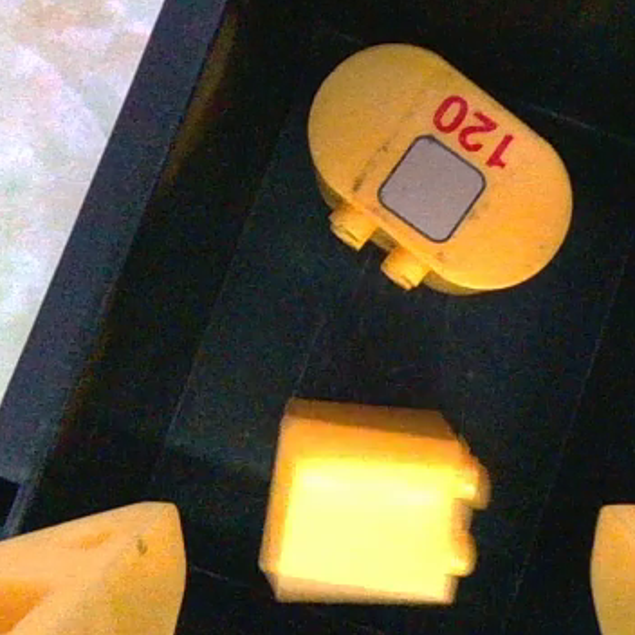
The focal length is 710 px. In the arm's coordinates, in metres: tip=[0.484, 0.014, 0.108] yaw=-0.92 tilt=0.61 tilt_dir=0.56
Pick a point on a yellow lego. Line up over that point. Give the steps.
Yellow lego: at (370, 524)
Where the gripper would land: (371, 444)
Offset right in the picture ≈ 0.000 m
Offset up in the picture ≈ -0.015 m
Picture right, in the arm's axes = (cos(yaw), sin(yaw)) = (cos(-0.92), sin(-0.92)) = (0.606, -0.796)
Picture up, in the arm's axes = (-sin(yaw), cos(yaw)) = (0.796, 0.606)
Move = offset right · picture right + offset up · picture up = 0.000 · (0.606, -0.796) + (-0.015) · (0.796, 0.606) = (-0.012, -0.009) m
New position = tip + move = (0.484, 0.014) + (-0.012, -0.009) = (0.472, 0.005) m
Distance to move = √((-0.012)² + (-0.009)²) = 0.015 m
Lined up to begin with (within 0.02 m)? 0.015 < 0.02, so yes
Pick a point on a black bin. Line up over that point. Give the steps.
Black bin: at (101, 264)
Where the gripper would land: (371, 444)
Offset right in the picture ≈ -0.043 m
Offset up in the picture ≈ 0.031 m
Picture right, in the arm's axes = (cos(yaw), sin(yaw)) = (cos(-0.92), sin(-0.92)) = (0.606, -0.796)
Picture up, in the arm's axes = (-sin(yaw), cos(yaw)) = (0.796, 0.606)
Move = offset right · picture right + offset up · picture up = -0.043 · (0.606, -0.796) + 0.031 · (0.796, 0.606) = (-0.001, 0.053) m
New position = tip + move = (0.484, 0.014) + (-0.001, 0.053) = (0.483, 0.067) m
Distance to move = √((-0.001)² + 0.053²) = 0.053 m
Lined up to begin with (within 0.02 m)? 0.053 ≥ 0.02, so no
